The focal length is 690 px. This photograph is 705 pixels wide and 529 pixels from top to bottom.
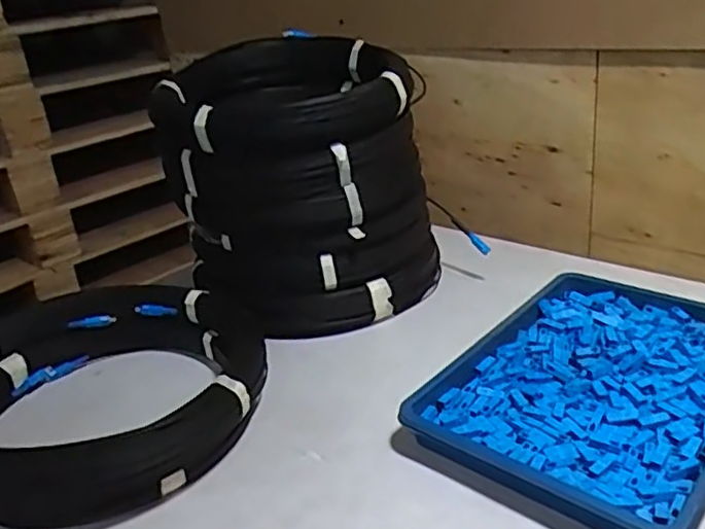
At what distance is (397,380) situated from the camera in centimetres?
69.2

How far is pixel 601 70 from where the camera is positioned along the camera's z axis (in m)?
0.891

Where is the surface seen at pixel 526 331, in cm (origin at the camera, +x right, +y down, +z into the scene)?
(17.6, 6.8, 69.8)

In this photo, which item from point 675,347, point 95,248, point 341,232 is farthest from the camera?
point 95,248

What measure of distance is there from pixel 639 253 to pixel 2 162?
1069mm

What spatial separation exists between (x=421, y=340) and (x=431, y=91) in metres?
0.479

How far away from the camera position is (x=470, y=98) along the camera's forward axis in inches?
40.70

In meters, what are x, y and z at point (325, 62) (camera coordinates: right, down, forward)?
(-0.035, -0.262, 0.894)

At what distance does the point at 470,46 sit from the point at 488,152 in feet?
0.521

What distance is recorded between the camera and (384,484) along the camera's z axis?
565 mm

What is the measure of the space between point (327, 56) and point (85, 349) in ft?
1.523

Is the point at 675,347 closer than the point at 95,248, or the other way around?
the point at 675,347

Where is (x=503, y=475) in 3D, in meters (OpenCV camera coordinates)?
(0.120, 0.168, 0.548)

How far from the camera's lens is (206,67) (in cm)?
83.5

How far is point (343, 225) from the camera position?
2.447ft

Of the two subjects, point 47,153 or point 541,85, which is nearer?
point 541,85

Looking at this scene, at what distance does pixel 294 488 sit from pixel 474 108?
669 mm

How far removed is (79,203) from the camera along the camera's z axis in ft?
4.626

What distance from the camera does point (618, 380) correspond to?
24.47 inches

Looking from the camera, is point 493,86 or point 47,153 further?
point 47,153

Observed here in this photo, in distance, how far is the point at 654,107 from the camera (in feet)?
2.829

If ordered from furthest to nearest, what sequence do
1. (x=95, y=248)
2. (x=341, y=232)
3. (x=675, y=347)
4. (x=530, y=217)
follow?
(x=95, y=248) → (x=530, y=217) → (x=341, y=232) → (x=675, y=347)

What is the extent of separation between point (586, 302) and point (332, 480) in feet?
1.093
